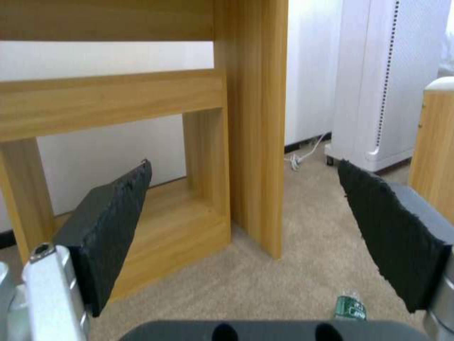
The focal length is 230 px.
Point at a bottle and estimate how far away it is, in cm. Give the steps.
Pixel: (350, 308)
Endpoints: (336, 304), (364, 306)
Apparent span = sqrt((364 - 336)^2 + (306 - 304)^2) = 28 px
Physical span: about 6.6 cm
Distance = focal length * physical span / apparent span = 230 * 6.6 / 28 = 54.2 cm
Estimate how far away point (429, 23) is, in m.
1.12
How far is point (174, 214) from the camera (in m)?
0.85
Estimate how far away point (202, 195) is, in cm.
96.3
